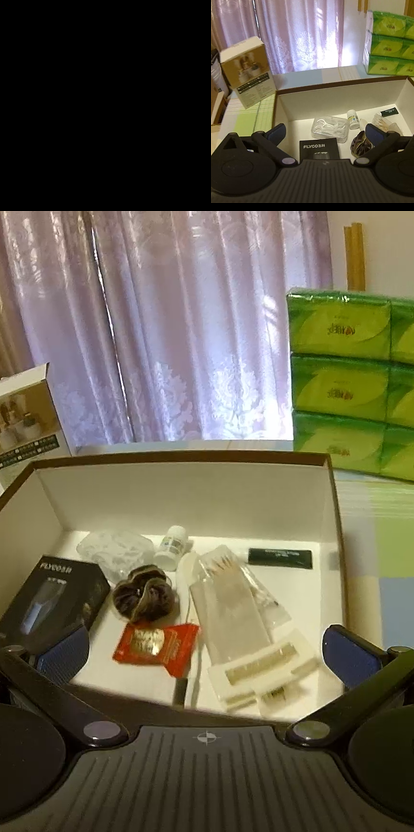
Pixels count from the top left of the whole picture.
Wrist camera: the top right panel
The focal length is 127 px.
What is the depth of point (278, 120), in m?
0.234
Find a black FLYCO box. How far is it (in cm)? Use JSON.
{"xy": [319, 148], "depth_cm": 23.9}
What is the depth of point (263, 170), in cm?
4.8
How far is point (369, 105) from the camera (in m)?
0.344
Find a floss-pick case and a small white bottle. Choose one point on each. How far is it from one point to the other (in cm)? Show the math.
Floss-pick case: pixel (329, 128), depth ≈ 29.4 cm
Small white bottle: pixel (353, 119), depth ≈ 32.1 cm
Difference in the image plane ≈ 6.4 cm
Depth difference = 32.1 - 29.4 = 2.7 cm
Straight-line distance = √(difference in the image plane² + depth difference²) = √(6.4² + 2.7²) = 6.9 cm
